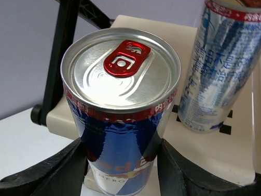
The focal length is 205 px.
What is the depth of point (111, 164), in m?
0.12
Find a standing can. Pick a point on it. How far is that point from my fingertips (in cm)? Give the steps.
Where the fingertips would meet: at (121, 142), depth ≈ 14.9 cm
Standing can: at (228, 62), depth ≈ 15.7 cm
Ahead = object depth - fingertip depth = 15.7 - 14.9 = 0.8 cm
Right of the fingertips ≈ 8.3 cm
Down from the fingertips ≈ -6.1 cm
Total distance = √(ahead² + right² + down²) = √(0.8² + 8.3² + (-6.1)²) = 10.3 cm
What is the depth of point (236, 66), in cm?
15.8
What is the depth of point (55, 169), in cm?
8.8
